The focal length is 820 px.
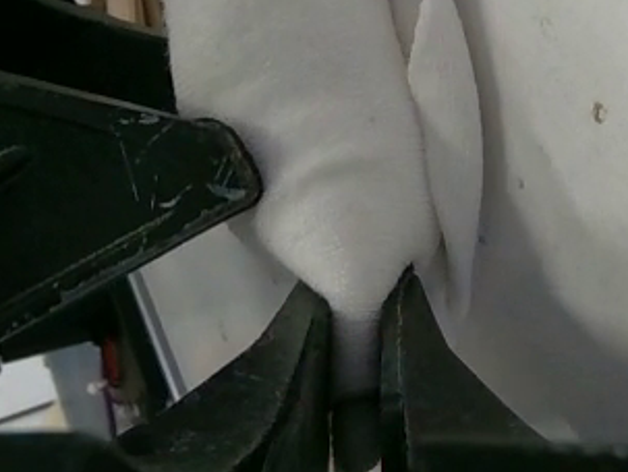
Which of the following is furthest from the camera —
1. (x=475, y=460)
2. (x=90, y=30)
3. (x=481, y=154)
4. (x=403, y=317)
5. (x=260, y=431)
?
(x=90, y=30)

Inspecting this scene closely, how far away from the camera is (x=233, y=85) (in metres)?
0.138

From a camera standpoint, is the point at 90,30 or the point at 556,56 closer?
the point at 556,56

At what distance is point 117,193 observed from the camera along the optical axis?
13.3cm

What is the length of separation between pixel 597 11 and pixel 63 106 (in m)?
0.083

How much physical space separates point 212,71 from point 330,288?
42mm

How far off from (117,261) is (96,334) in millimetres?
371

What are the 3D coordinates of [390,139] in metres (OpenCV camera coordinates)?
(0.013, -0.016, 0.135)

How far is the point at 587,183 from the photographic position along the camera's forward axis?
121 millimetres

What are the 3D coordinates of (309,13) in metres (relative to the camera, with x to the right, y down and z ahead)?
(-0.001, -0.038, 0.138)

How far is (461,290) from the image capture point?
149 millimetres

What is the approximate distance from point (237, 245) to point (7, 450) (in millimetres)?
244

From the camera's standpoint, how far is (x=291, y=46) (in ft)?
0.449

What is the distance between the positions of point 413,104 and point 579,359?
0.167 feet

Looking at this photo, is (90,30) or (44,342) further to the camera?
(44,342)

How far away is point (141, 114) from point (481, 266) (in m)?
0.067

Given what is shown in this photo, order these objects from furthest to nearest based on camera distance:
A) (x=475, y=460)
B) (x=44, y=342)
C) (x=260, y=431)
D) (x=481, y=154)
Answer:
(x=44, y=342) → (x=481, y=154) → (x=260, y=431) → (x=475, y=460)

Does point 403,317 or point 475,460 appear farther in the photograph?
point 403,317

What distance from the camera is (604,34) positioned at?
0.111 metres

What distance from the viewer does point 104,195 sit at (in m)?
0.134

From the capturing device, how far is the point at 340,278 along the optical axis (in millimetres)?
128

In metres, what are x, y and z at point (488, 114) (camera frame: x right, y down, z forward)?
(0.030, -0.021, 0.139)

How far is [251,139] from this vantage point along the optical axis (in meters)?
0.137
